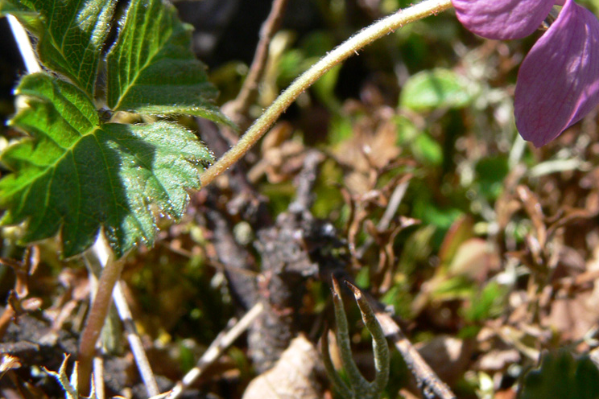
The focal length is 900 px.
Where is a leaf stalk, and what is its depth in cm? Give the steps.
Position in the image: (95, 322)
Opposite edges: (77, 391), (113, 254)
Apparent span = sqrt((113 - 77)^2 + (391 - 254)^2) = 142 px
Real span: about 1.2 cm
Distance = focal length * real span / apparent span = 900 * 1.2 / 142 = 7.6 cm
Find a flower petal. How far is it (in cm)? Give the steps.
Position in the image: (562, 76)
Opposite edges: (532, 141), (592, 14)
Apparent span = sqrt((592 - 532)^2 + (141 - 14)^2) = 140 px
Real span: about 1.2 cm
Distance = focal length * real span / apparent span = 900 * 1.2 / 140 = 7.7 cm
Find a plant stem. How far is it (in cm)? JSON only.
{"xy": [320, 72], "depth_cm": 7.4}
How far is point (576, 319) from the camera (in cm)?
10.3
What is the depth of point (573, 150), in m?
0.118
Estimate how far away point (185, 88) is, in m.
0.081
